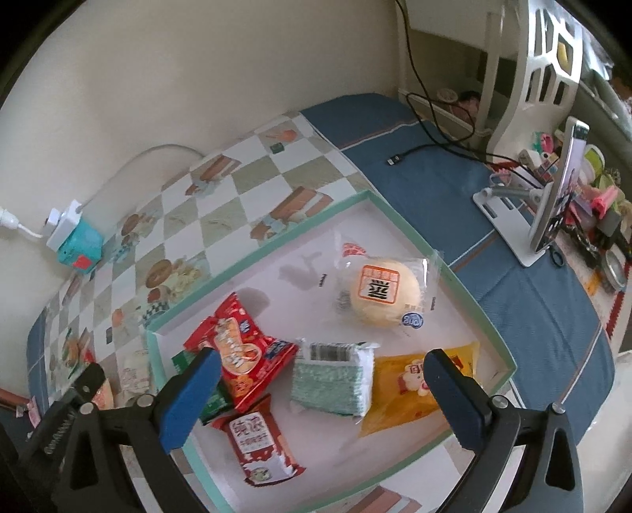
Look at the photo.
how far away is the green-rimmed tray at x=276, y=240 from the camera in this shot
Tell me briefly.
Roughly 23.5 centimeters from the viewpoint.
how far away is the green-and-white packet at x=331, y=379 from the camera in this shot
Tell me briefly.
Roughly 16.1 centimeters from the viewpoint.
how far away is the stand at x=507, y=227 from the camera in this shot
Tell me briefly.
Roughly 22.7 centimeters from the viewpoint.
how far away is the wrapped bun at x=385, y=296 from the camera in this shot
Tell me briefly.
Roughly 17.5 centimeters from the viewpoint.
how far away is the red-and-white packet at x=260, y=446 from the camera in this shot
Tell me briefly.
Roughly 15.8 centimeters from the viewpoint.
how far away is the yellow packet at x=414, y=386 from the camera in this shot
Tell me briefly.
Roughly 14.4 centimeters from the viewpoint.
